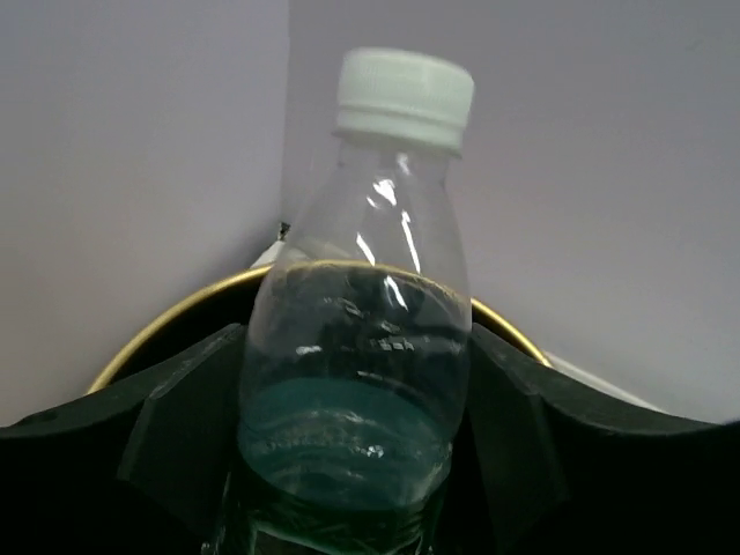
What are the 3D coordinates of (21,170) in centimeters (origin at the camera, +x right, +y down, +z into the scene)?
(-22.2, -7.2, 28.2)

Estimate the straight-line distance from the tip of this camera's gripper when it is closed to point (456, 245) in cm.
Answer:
41.7

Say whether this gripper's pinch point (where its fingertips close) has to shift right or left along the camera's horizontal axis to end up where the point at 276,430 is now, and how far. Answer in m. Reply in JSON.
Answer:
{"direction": "left", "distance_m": 0.019}

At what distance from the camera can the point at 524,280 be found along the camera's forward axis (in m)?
0.539

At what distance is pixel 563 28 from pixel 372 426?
0.374 metres

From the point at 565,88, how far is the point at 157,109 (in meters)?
0.342

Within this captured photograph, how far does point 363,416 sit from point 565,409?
59 millimetres

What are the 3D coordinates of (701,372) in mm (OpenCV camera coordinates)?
(375, 101, 511)

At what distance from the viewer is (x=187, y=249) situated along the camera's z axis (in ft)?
1.588

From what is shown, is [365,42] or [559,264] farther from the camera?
[559,264]

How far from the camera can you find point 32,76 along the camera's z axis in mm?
264

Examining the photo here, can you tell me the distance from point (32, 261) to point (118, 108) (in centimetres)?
12.6

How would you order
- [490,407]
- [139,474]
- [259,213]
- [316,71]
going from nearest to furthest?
[139,474], [490,407], [316,71], [259,213]

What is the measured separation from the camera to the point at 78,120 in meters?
0.302

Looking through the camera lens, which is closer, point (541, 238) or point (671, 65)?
point (671, 65)

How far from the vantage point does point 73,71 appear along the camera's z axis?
0.284 m

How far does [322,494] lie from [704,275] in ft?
1.550

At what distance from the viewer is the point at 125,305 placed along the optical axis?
0.431 metres

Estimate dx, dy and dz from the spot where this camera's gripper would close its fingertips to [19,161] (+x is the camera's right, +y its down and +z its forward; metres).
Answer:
(-0.214, -0.092, 0.129)

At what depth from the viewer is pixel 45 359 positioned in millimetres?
370

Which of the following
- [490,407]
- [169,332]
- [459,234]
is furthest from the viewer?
[459,234]

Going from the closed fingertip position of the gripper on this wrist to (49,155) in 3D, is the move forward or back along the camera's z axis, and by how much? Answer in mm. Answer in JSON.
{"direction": "forward", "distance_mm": 145}

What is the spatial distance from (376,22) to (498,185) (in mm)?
200

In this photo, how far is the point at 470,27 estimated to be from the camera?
0.390 m

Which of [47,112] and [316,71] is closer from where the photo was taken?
[47,112]

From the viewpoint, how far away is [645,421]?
2.73 inches

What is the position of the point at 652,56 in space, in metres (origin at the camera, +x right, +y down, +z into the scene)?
(0.216, -0.176, 0.345)
